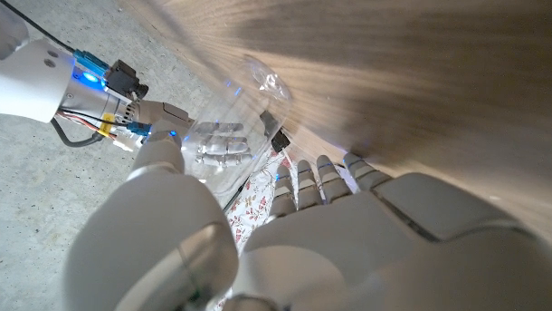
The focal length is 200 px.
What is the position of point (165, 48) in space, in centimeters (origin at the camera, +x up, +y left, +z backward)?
(32.7, 37.0, -67.1)

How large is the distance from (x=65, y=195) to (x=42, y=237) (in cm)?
16.3

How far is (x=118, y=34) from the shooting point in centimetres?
59.6

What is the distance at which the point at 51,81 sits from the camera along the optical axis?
0.194 meters

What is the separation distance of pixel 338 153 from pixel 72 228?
971 millimetres

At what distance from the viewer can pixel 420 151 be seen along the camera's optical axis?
0.113 metres

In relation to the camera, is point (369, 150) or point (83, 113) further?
point (83, 113)

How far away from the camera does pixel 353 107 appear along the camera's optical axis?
0.413ft

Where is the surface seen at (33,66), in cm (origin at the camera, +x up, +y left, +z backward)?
(7.6, 22.8, -18.5)

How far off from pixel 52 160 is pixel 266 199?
0.724 meters

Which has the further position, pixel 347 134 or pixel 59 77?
pixel 59 77

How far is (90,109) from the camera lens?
0.736 ft

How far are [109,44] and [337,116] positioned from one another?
2.454 feet

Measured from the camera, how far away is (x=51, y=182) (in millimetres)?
630

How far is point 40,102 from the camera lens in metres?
0.194

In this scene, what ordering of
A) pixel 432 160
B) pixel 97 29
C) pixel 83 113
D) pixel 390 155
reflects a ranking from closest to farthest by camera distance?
1. pixel 432 160
2. pixel 390 155
3. pixel 83 113
4. pixel 97 29

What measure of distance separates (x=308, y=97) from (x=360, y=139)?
5.1cm

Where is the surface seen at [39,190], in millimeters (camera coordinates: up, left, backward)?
(-104, 753, -619)

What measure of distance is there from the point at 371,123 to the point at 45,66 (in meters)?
0.295

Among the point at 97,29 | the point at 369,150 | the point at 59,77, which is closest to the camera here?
the point at 369,150

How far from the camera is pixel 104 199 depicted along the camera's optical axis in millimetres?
731

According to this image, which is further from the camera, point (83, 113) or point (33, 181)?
point (33, 181)

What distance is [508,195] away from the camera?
0.092m
